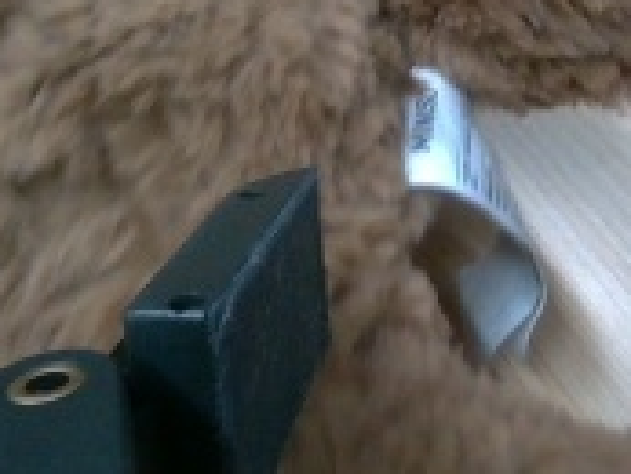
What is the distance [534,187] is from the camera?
21.3 cm

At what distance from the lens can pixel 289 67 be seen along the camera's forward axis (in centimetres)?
14.8

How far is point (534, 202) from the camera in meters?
0.211

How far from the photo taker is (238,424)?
0.250ft

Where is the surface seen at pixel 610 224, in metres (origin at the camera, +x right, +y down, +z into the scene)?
(0.079, -0.003, 0.203)

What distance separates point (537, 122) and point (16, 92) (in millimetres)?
140

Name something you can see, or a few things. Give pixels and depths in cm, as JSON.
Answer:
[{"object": "bear", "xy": [67, 67], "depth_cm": 14.9}, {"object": "white tag", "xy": [461, 184], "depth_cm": 15.7}]

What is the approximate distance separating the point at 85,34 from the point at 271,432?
3.69 inches

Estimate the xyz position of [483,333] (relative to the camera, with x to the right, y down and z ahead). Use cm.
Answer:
(3.9, 2.2, 17.9)

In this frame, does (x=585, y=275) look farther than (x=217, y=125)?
Yes

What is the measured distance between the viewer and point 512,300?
17.8cm

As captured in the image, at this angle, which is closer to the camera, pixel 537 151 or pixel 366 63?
pixel 366 63

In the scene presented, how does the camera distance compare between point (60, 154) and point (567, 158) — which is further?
point (567, 158)

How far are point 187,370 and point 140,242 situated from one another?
0.186 ft

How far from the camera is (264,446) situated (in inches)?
3.26

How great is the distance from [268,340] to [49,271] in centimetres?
5.2

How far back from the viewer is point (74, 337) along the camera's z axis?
0.391 feet

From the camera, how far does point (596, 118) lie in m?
0.223
